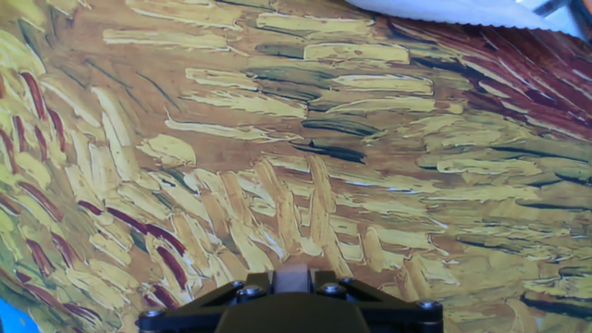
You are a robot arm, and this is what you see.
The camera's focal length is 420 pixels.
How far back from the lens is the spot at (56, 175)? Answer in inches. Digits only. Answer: 11.3
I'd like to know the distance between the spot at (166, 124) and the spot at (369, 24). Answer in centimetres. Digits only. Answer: 15.8
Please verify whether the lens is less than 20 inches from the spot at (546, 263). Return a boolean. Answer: true
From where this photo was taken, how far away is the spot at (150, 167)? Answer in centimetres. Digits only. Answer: 28.9
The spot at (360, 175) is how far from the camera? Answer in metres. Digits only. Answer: 0.295
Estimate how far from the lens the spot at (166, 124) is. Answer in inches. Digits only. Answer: 11.4
